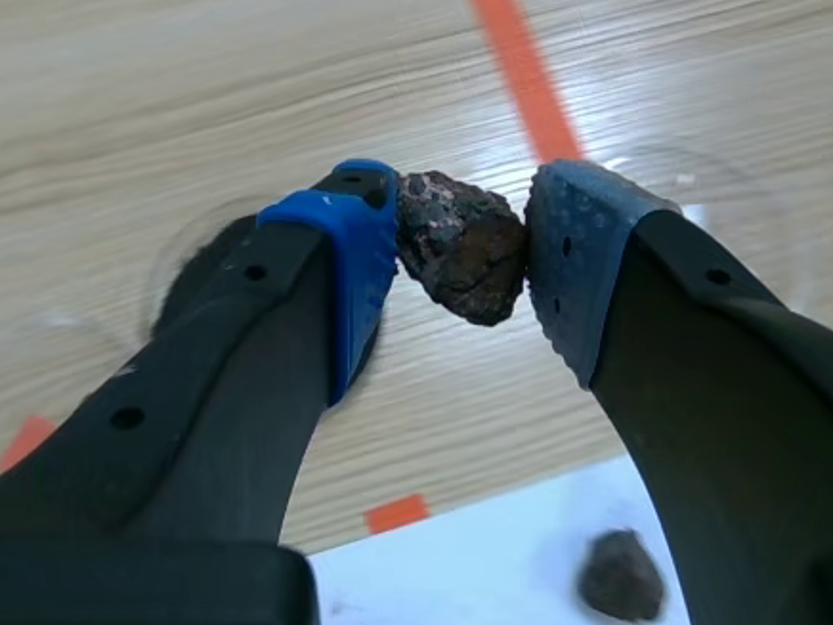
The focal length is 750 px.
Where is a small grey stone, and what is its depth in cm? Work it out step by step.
Location: (619, 581)
Endpoints: (587, 560), (663, 591)
Apparent size = √((663 − 587)² + (591 − 560)²) = 82 px
Physical size ≈ 2.4 cm
Distance = focal length × physical size ÷ apparent size = 750 × 2.4 ÷ 82 = 22.0 cm
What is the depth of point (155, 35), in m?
0.351
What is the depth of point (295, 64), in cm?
34.2
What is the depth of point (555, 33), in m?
0.348
